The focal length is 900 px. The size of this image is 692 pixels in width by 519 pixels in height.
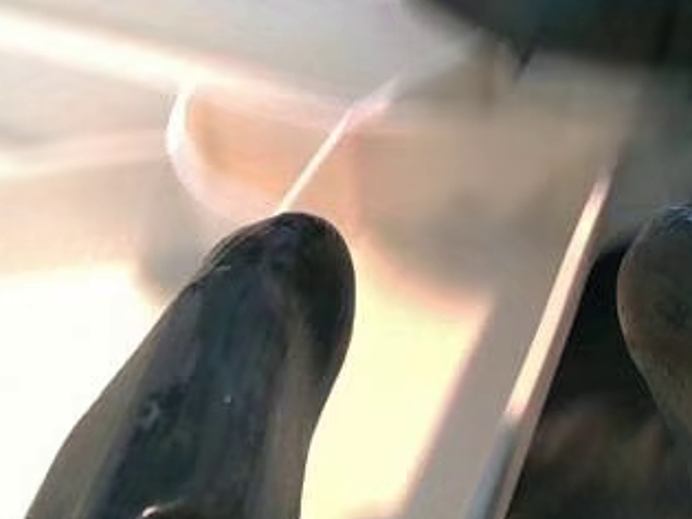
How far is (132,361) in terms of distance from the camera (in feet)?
0.240

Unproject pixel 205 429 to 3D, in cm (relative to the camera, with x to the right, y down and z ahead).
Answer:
(-1.0, 1.2, 6.4)

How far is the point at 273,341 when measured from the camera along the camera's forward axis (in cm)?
7.4

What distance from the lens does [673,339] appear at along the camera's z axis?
0.088 meters

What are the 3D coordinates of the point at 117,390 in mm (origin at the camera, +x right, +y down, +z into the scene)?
(-17, 10, 70)

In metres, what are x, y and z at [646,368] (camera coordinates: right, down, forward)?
(0.034, 0.012, 0.098)

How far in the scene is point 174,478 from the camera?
61mm

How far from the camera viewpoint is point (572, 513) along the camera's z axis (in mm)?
143

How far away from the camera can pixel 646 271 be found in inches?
3.79

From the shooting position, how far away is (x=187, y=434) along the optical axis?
0.209 feet

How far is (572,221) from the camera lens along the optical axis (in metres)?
0.170

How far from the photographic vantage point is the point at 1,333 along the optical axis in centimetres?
16.9
